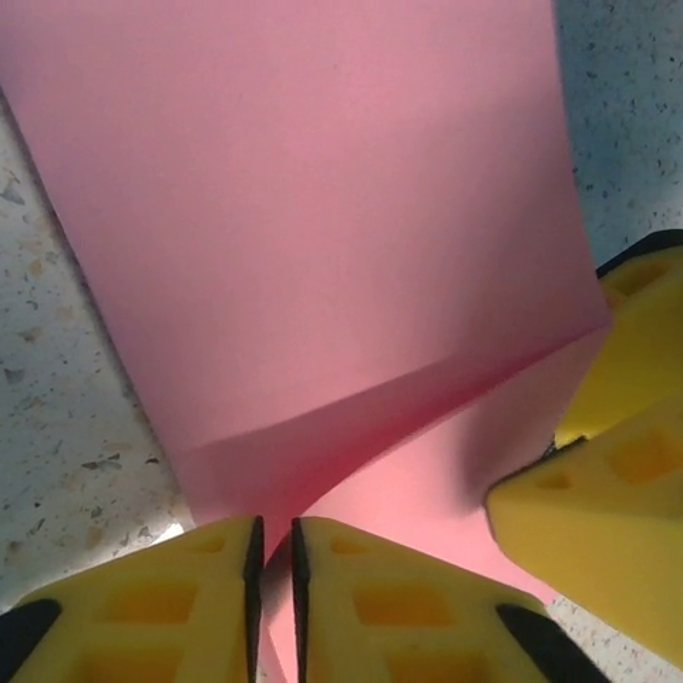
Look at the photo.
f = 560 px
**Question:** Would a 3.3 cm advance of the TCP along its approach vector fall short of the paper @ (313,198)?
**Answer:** yes

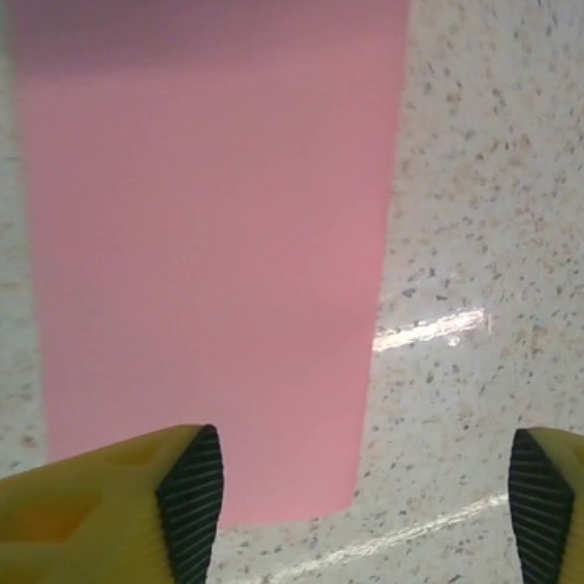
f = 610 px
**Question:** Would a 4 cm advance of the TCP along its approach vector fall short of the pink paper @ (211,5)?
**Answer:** yes

